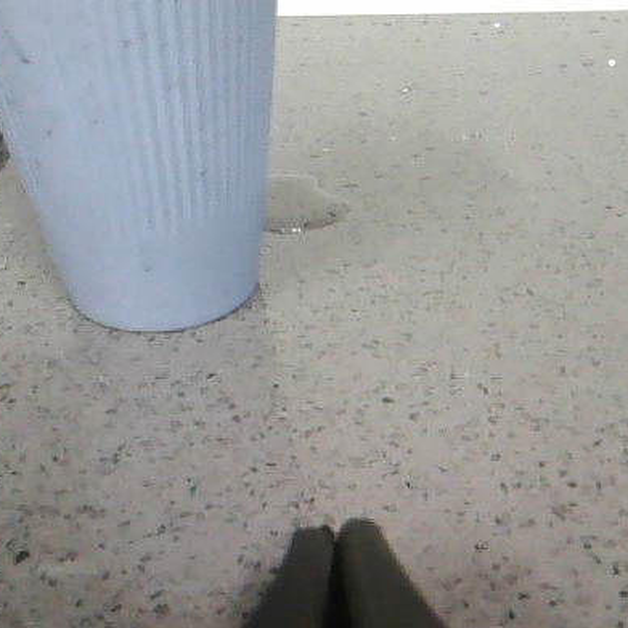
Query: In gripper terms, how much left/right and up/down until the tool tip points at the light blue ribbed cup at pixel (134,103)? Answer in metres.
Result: 0.045 metres left; 0.064 metres up.
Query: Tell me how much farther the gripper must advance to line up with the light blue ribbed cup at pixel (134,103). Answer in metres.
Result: 0.087 metres.
